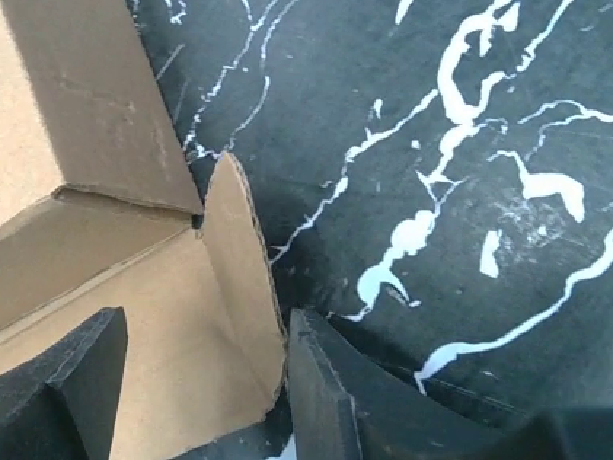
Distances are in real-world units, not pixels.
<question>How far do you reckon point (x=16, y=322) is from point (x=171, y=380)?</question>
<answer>Approx. 5.7 centimeters</answer>
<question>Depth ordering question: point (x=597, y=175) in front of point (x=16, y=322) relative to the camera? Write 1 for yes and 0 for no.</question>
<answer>1</answer>
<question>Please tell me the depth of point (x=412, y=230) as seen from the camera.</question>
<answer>Approx. 16.6 centimeters</answer>
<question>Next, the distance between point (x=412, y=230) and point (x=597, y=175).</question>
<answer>Approx. 4.3 centimeters</answer>
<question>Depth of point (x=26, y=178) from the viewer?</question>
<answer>Approx. 13.3 centimeters</answer>
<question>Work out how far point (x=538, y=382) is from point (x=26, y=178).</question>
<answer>Approx. 12.5 centimeters</answer>
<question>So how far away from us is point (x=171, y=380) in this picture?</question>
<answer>Approx. 18.1 centimeters</answer>
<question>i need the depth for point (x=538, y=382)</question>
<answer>Approx. 15.2 centimeters</answer>
